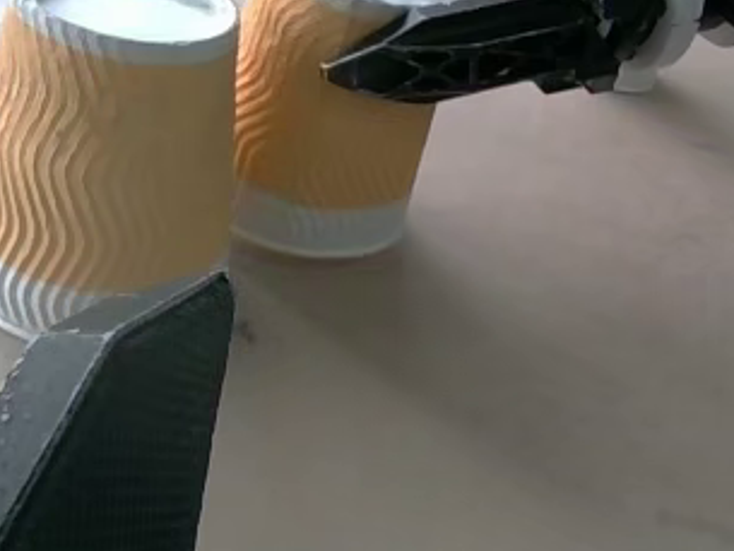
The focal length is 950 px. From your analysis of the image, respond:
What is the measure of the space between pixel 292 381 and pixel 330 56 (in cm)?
8.9

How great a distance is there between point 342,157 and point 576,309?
96 mm

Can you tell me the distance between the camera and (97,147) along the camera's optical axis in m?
0.226

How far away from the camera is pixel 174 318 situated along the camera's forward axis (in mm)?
86

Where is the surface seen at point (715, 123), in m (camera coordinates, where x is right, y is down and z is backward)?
(0.184, -0.080, -0.483)

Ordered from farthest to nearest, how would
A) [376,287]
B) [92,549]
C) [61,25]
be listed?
[376,287] > [61,25] > [92,549]

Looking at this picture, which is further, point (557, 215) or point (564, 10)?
point (557, 215)

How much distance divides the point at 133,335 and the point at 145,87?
0.151 m

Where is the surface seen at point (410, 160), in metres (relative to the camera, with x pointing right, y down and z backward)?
(0.015, -0.037, -0.306)

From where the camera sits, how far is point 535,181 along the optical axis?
0.383 metres

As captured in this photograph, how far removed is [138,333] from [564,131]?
37.2 centimetres

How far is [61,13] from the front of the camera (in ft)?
0.746

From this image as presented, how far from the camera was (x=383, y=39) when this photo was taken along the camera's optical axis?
0.255 meters

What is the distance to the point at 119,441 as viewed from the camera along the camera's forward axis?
76 mm

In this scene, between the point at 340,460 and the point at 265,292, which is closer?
the point at 340,460

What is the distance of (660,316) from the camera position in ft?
1.066

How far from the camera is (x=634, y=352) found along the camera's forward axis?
0.305 m

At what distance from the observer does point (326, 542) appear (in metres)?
0.219

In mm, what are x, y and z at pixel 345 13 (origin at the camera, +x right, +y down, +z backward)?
(-5, -71, -257)

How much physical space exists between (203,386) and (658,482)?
0.652ft

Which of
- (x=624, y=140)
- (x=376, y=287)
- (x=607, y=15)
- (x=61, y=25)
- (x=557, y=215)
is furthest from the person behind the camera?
(x=624, y=140)

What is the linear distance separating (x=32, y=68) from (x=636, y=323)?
0.663ft
